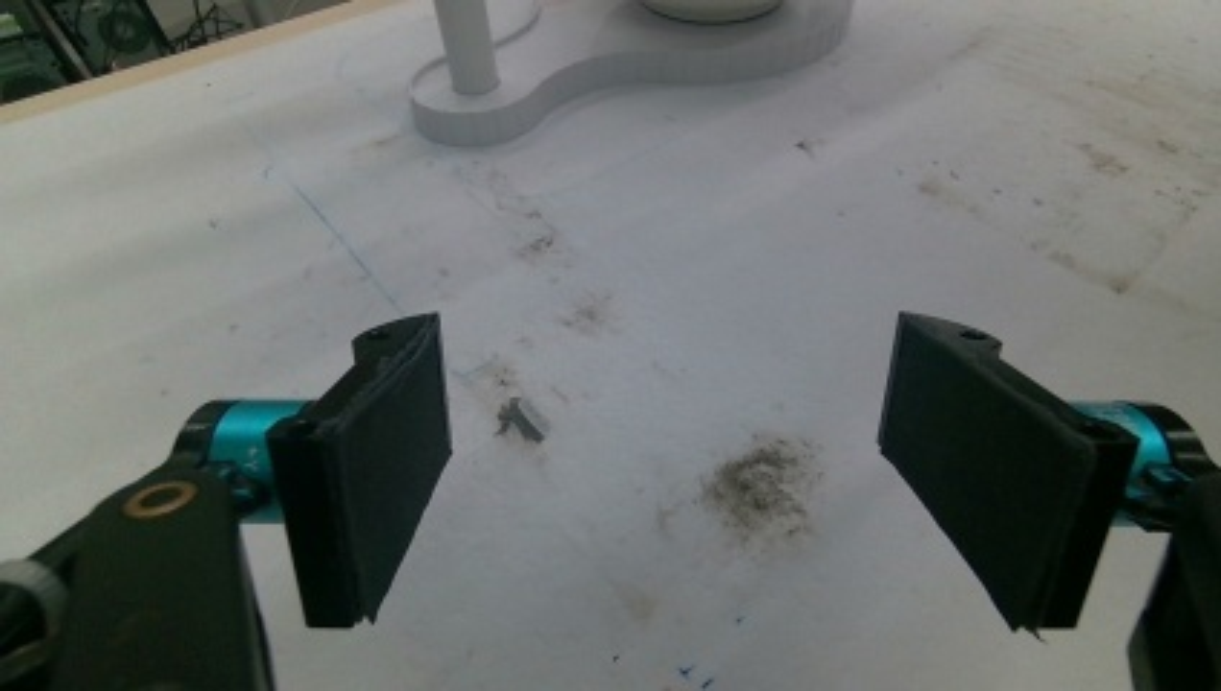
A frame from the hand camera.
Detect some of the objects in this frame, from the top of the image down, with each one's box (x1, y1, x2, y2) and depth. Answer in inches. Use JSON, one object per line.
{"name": "white stand", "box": [412, 0, 852, 147], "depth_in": 11.1}
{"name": "small dark gray scrap", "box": [498, 397, 550, 443], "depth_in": 6.9}

